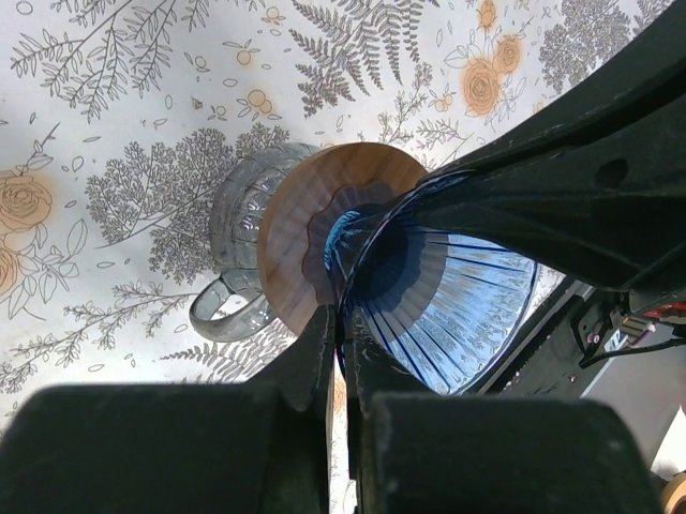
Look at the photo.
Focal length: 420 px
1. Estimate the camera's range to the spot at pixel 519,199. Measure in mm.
About 127 mm.
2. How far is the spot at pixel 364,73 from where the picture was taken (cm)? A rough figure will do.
About 29 cm.
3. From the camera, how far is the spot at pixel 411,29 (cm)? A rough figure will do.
About 31 cm.
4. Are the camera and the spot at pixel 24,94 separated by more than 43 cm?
No.
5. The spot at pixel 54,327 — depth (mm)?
About 231 mm.
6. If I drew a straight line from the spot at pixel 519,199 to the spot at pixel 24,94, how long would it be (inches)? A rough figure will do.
About 9 in.
